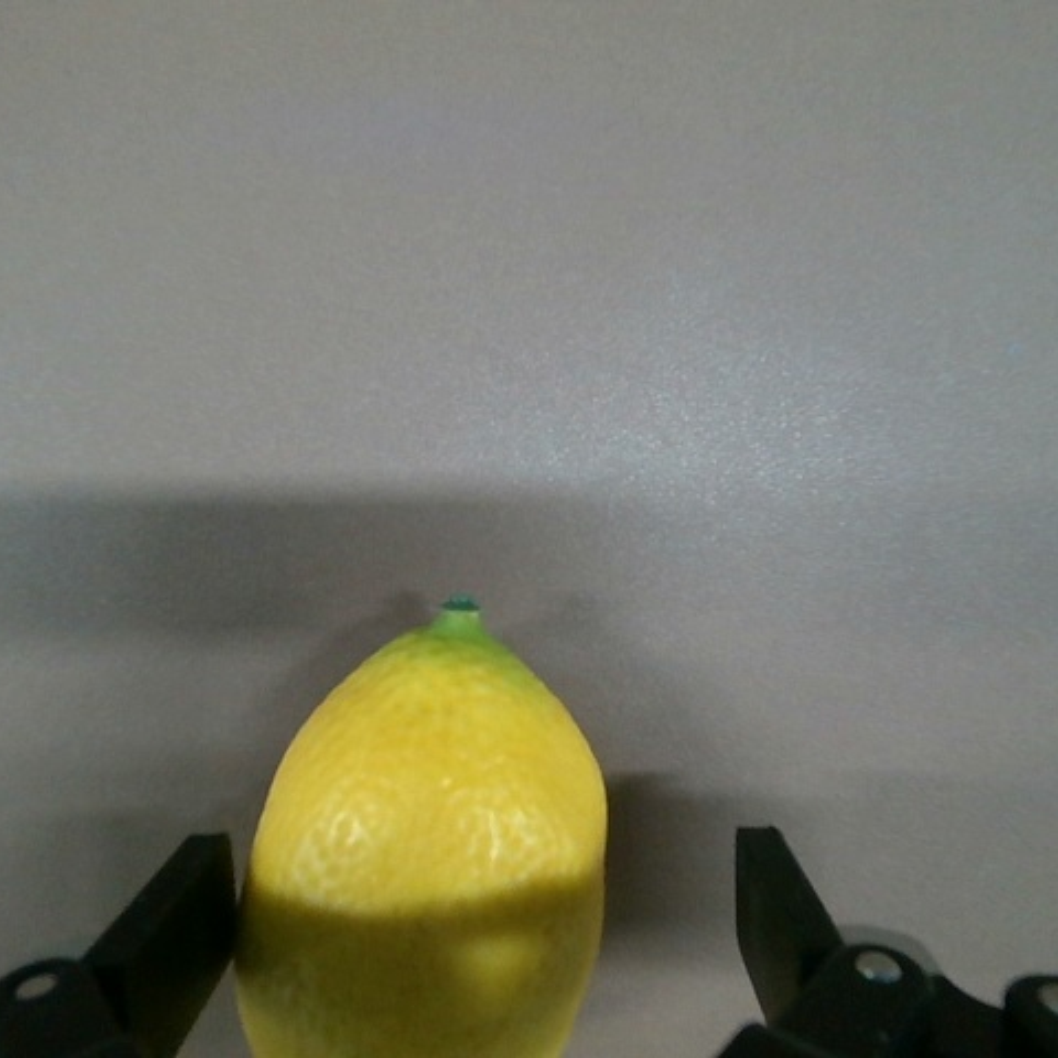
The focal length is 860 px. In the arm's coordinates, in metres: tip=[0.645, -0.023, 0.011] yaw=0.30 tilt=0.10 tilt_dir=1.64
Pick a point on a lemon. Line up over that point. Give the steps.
Lemon: pixel (424, 847)
Where the gripper would land: (487, 843)
Gap right in the image ≈ -0.007 m
Gap up in the image ≈ 0.015 m
Image right, in the arm's axes = (cos(yaw), sin(yaw)) = (cos(0.30), sin(0.30)) = (0.955, 0.296)
Image up, in the arm's axes = (-sin(yaw), cos(yaw)) = (-0.296, 0.955)
Move = gap right × image right + gap up × image up = -0.007 × (0.955, 0.296) + 0.015 × (-0.296, 0.955) = (-0.011, 0.012) m
Goal = tip + move = (0.645, -0.023) + (-0.011, 0.012) = (0.634, -0.011) m
Distance to move = √((-0.011)² + 0.012²) = 0.016 m
Lined up before the move (within 0.02 m)? 0.016 < 0.02, so yes
